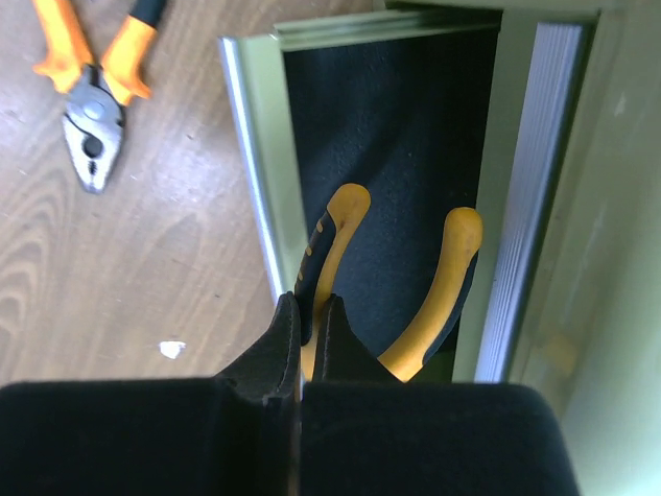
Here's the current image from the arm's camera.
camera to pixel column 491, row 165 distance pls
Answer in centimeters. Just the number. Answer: 15.3
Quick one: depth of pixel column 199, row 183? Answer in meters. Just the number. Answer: 0.226
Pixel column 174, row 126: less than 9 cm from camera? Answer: No.
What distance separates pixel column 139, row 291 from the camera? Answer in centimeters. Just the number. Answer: 25.3
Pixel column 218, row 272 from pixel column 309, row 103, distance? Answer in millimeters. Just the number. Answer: 121
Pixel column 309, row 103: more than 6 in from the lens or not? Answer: Yes.
